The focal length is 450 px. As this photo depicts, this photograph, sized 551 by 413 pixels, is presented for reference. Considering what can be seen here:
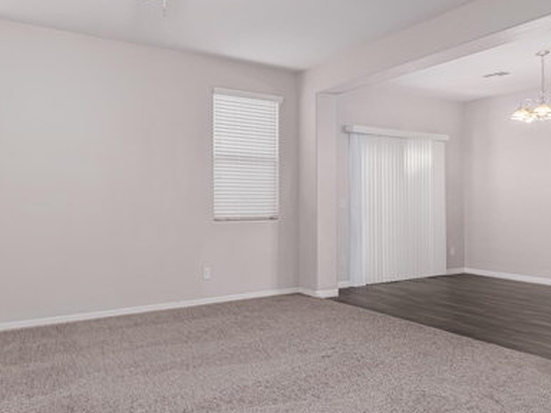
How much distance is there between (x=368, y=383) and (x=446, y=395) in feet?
1.48

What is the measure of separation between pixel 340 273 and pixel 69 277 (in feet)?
11.8

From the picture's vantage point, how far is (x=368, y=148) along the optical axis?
6.58m

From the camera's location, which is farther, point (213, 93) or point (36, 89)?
point (213, 93)

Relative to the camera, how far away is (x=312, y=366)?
3272mm

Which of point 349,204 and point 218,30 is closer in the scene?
point 218,30

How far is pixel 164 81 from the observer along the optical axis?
184 inches

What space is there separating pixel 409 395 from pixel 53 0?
387 centimetres

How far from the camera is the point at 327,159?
5.65m

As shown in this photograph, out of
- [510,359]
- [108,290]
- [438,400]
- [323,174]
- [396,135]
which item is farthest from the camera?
[396,135]

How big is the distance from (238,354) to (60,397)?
132 centimetres

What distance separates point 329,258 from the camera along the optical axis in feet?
18.7

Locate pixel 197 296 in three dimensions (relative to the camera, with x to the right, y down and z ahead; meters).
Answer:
(-0.89, 1.00, 4.97)

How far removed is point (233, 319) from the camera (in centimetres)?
445

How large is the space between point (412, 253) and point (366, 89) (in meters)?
2.56

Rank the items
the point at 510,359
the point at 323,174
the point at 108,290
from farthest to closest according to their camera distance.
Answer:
1. the point at 323,174
2. the point at 108,290
3. the point at 510,359

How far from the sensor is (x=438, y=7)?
392cm

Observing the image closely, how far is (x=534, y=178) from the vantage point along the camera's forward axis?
7.06 metres

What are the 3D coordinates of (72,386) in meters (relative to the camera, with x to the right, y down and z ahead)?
(-1.29, 1.14, 2.74)

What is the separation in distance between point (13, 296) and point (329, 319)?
9.81 ft

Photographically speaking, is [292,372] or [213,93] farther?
[213,93]

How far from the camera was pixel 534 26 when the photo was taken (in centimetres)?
359

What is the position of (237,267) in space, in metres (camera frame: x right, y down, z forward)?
(-0.47, 0.71, 5.28)
